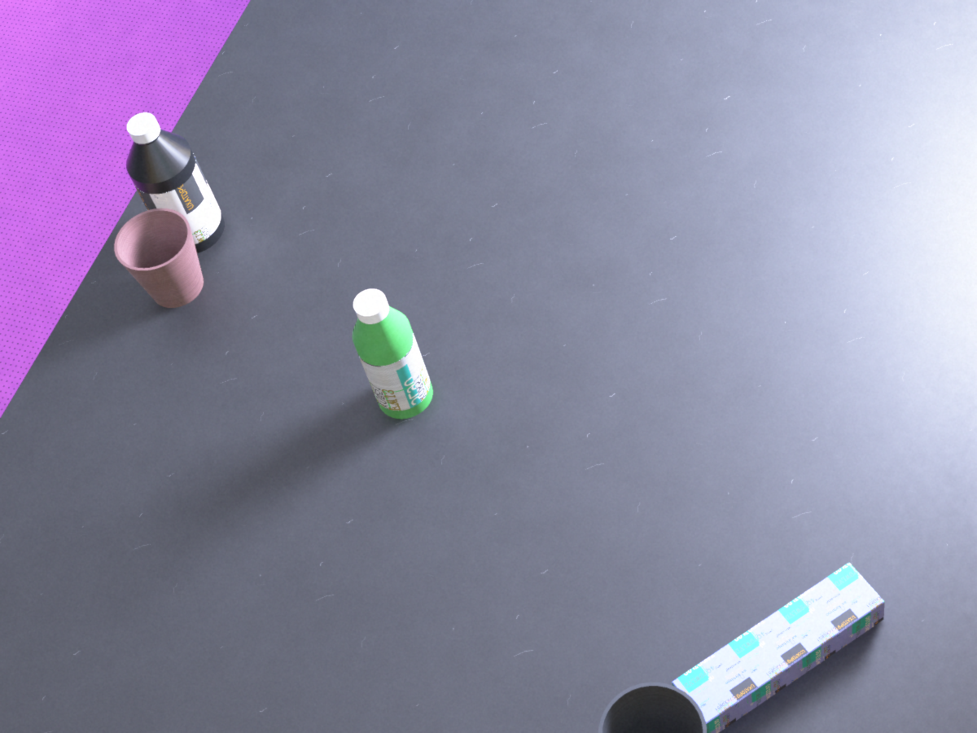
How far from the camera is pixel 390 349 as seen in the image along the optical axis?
153.4 centimetres

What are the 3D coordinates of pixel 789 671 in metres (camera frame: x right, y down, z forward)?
(0.249, 0.253, 1.382)

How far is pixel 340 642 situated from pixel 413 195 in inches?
20.45

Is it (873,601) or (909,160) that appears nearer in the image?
(873,601)

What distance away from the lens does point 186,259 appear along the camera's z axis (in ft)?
5.578

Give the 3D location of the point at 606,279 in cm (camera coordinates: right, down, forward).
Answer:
(11.9, -8.7, 167.6)

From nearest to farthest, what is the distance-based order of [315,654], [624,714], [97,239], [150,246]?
[624,714], [315,654], [150,246], [97,239]

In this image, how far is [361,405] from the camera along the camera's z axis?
5.383ft

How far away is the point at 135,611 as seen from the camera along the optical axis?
1.552 meters

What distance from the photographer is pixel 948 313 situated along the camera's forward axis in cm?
158.4

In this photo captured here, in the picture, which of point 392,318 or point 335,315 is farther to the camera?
point 335,315

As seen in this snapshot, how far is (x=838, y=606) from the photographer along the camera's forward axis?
1.397 meters

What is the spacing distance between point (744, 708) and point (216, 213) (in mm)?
782

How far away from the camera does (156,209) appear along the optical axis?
5.661 feet

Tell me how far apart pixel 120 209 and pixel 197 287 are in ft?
3.398

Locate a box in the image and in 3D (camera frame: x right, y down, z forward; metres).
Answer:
(782, 647), at (0.244, 0.234, 1.385)

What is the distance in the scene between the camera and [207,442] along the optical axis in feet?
5.403

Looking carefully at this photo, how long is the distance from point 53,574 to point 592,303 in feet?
1.920
